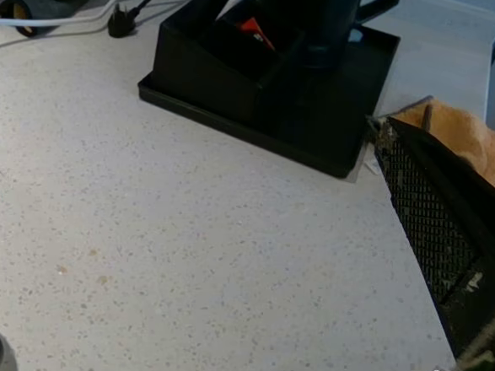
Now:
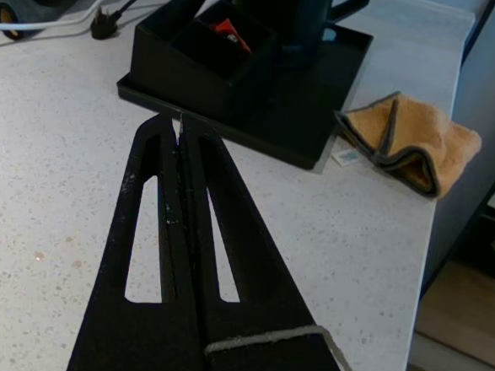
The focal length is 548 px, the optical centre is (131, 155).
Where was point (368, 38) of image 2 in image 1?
[395, 39]
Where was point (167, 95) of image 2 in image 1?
[191, 97]
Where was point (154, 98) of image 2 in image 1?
[177, 100]
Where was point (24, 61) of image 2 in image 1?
[39, 59]
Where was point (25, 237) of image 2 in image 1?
[46, 249]
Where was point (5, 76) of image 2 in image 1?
[20, 75]
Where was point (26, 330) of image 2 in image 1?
[50, 353]
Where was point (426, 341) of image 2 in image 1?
hidden
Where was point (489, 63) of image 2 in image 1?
out of view
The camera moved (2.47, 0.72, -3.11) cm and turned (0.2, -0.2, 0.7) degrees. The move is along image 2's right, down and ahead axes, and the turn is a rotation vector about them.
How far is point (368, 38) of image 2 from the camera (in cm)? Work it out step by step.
Same point in image 1: (395, 39)
Lens distortion: small
With the camera's turn undone = (395, 39) rotated by (-0.2, 0.2, -0.7) degrees = (396, 38)
Shift in x = 396 - 368 = 28 px
Pixels from centre = 396 - 131 = 265 px
Depth = (focal length * move right - pixels from centre * move ahead) / shift = (548 * 2.47 - 265 * (-3.11)) / 28 = (1353.56 - (-824.15)) / 28 = 2177.71 / 28 = 77.8 cm
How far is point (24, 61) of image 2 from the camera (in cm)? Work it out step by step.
Same point in image 1: (39, 59)
Lens distortion: small
With the camera's turn undone = (39, 59) rotated by (-0.2, 0.2, -0.7) degrees = (40, 62)
Shift in x = 40 - 24 = 16 px
Pixels from centre = 40 - 131 = -91 px
Depth = (focal length * move right - pixels from centre * move ahead) / shift = (548 * 2.47 - (-91) * (-3.11)) / 16 = (1353.56 - 283.01) / 16 = 1070.55 / 16 = 66.9 cm
